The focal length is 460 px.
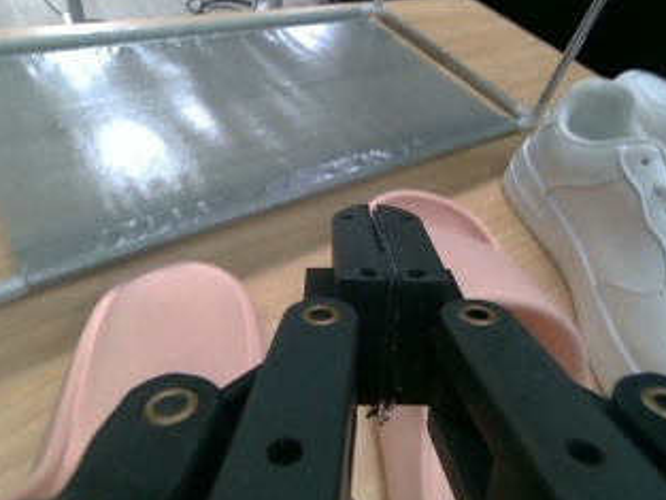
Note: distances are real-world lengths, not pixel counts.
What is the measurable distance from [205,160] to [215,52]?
0.16m

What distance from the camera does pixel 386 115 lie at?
42.0 centimetres

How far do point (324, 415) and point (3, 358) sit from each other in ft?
0.75

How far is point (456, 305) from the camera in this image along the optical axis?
0.259 feet

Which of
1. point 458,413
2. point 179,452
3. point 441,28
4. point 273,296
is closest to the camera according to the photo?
point 179,452

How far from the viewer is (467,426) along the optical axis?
7.3 cm

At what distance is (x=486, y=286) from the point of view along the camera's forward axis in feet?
0.64

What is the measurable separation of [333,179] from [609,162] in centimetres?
18.1

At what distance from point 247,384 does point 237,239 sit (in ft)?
0.76

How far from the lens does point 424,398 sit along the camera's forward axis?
86 mm

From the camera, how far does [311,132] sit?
1.255 ft

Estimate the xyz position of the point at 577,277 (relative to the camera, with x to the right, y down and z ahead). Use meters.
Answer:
(0.163, 0.018, 0.302)

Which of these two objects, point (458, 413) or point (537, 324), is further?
point (537, 324)

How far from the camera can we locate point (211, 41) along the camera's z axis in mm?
452

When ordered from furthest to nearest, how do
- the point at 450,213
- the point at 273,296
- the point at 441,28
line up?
the point at 441,28, the point at 450,213, the point at 273,296

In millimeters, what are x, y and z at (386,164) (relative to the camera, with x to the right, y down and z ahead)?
(42, -68, 367)

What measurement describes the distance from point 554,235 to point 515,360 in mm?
291

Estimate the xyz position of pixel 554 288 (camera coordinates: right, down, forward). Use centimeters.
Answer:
(15.4, 2.7, 31.8)

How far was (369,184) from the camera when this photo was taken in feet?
1.17

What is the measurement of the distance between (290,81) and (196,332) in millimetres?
286

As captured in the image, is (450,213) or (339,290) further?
(450,213)

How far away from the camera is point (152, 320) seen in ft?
0.72

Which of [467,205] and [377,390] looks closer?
[377,390]
